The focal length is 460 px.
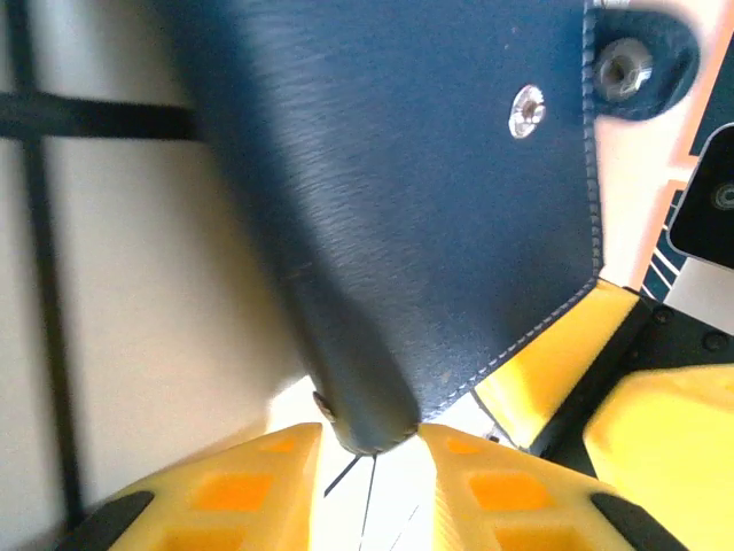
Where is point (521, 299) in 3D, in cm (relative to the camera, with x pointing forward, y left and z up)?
(10.3, -3.5, -0.5)

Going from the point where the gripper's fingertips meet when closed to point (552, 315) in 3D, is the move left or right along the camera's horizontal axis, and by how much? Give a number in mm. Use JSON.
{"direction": "right", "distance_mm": 45}

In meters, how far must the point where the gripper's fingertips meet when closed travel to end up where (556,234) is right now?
0.06

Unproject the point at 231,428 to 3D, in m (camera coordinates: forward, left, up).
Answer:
(0.084, 0.025, -0.028)

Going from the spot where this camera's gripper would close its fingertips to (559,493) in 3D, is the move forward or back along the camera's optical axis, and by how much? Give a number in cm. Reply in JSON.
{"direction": "back", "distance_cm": 3.0}

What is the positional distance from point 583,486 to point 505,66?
71 mm

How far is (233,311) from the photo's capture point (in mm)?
75

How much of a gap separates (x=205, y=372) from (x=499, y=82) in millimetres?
72

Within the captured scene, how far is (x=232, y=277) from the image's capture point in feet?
0.24

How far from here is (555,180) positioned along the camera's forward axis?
0.328 feet

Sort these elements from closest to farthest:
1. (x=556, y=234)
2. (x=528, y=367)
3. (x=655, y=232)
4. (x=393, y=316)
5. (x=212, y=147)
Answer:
(x=212, y=147), (x=393, y=316), (x=556, y=234), (x=528, y=367), (x=655, y=232)

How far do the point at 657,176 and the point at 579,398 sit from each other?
52.8 centimetres

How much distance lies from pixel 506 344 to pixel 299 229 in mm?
61

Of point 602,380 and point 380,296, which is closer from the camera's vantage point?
point 380,296

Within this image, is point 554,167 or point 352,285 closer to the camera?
point 352,285

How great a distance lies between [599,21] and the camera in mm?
92

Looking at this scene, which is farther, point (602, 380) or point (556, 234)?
point (602, 380)

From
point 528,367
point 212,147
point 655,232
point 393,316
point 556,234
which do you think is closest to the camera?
point 212,147

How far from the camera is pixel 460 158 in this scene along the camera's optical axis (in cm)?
8.2

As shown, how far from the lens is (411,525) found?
9.91 inches

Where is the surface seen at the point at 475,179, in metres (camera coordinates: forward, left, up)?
(0.086, -0.021, 0.019)

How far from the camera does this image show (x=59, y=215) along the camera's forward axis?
0.154 feet

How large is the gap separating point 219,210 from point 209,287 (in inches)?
0.46

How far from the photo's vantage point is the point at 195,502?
0.06 meters

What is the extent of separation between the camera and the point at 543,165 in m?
0.10

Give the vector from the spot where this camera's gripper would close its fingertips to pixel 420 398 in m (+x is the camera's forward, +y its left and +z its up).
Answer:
(0.001, -0.010, 0.009)

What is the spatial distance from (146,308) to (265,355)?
3.1cm
